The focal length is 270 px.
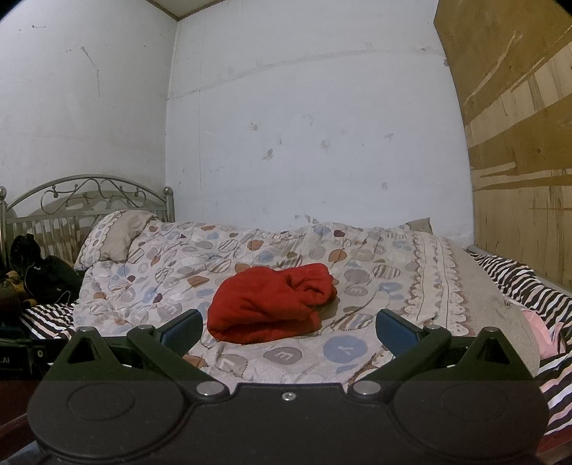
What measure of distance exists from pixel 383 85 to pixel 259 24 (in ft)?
3.919

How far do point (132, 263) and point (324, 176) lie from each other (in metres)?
1.273

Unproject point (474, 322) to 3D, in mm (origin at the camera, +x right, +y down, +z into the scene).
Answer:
(292, 119, 339)

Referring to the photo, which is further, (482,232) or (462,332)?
(482,232)

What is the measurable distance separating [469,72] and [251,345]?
1712 millimetres

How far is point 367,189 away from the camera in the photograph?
5.396ft

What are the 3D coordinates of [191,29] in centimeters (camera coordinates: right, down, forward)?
(-97.5, -215.4, 185.5)

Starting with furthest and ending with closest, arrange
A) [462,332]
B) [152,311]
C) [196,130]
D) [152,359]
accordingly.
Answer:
[196,130] > [152,311] > [462,332] > [152,359]

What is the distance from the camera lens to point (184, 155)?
202.5 cm

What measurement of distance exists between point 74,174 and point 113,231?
2.337ft

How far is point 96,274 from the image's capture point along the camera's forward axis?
0.836 m

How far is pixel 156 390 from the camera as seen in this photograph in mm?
51

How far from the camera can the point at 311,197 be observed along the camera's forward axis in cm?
176.5

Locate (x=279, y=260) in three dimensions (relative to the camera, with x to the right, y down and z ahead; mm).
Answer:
(-33, 45, 857)

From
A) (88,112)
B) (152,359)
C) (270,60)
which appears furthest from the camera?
(270,60)

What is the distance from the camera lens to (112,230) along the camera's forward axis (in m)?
1.005

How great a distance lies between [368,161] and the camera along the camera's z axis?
5.302 ft

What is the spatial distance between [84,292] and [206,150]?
151.8 cm

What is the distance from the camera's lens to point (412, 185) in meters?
1.550

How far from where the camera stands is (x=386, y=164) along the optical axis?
1.581 metres

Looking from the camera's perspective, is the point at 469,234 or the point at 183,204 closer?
the point at 469,234

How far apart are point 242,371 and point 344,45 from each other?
2067 millimetres

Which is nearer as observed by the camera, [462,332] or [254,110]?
[462,332]
